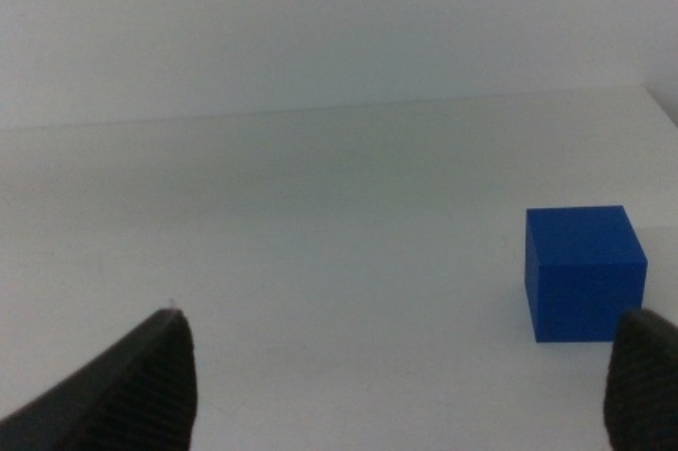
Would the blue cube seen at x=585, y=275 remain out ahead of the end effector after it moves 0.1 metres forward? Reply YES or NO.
YES
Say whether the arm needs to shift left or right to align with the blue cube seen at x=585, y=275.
right
